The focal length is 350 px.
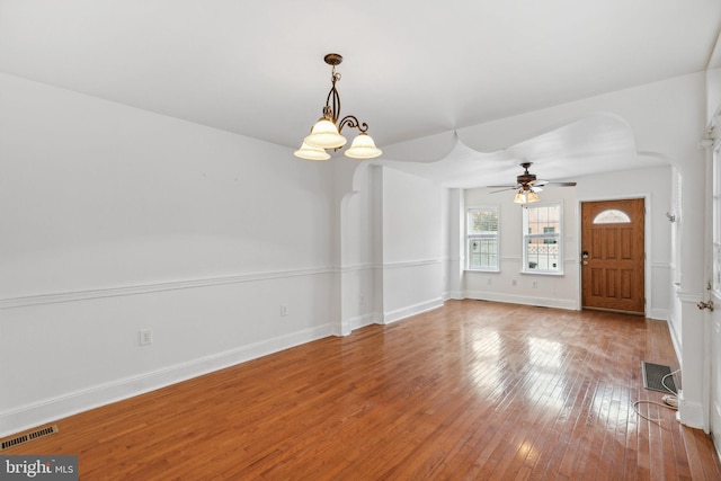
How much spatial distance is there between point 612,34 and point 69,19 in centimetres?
315

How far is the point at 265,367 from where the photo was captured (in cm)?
376

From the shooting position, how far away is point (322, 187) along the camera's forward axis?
4.90 meters

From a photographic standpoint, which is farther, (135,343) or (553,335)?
(553,335)

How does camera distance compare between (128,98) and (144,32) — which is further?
(128,98)

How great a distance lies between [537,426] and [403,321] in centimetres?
327

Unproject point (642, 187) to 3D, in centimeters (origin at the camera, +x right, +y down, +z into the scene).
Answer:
(481, -90, 595)

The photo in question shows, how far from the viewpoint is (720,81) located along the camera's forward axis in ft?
7.83

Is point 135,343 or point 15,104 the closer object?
point 15,104

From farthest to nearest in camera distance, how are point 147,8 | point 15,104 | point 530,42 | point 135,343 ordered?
point 135,343
point 15,104
point 530,42
point 147,8

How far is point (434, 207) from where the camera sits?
691 cm

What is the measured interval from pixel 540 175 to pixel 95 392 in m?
7.04

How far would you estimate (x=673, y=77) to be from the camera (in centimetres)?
266

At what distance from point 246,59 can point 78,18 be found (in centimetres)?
90

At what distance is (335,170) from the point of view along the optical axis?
5.01 metres

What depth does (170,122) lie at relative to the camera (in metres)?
3.40

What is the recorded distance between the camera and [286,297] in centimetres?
446

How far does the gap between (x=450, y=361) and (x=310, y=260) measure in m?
2.18

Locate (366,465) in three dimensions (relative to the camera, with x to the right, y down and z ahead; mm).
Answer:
(38, 1377, 2133)

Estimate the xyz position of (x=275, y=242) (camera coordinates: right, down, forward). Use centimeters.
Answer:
(-105, 3, 432)

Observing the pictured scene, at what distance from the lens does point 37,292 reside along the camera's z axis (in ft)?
8.74

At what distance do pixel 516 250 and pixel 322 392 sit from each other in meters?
5.79

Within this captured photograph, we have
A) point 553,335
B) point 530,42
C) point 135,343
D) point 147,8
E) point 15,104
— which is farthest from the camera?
point 553,335
